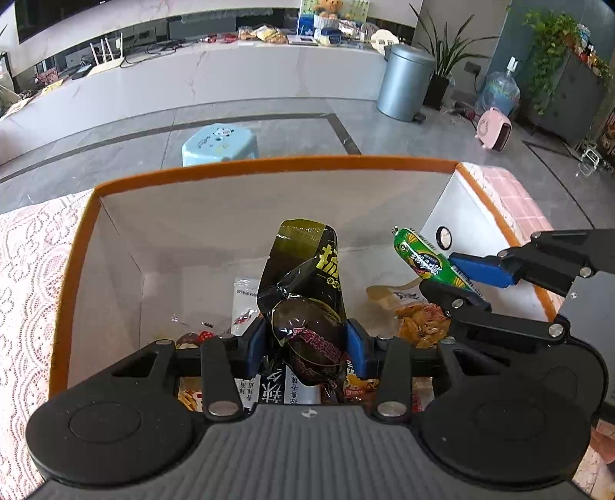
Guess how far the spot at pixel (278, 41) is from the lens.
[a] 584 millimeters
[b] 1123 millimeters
b
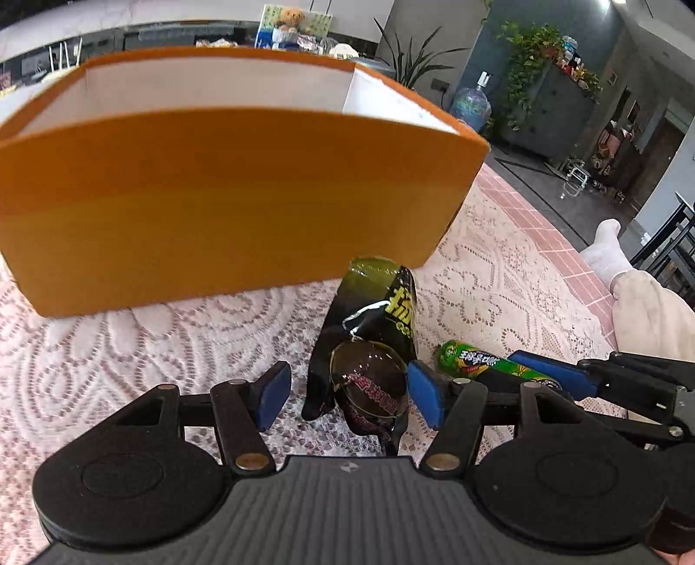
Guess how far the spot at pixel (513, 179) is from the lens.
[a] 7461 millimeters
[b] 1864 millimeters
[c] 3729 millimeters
b
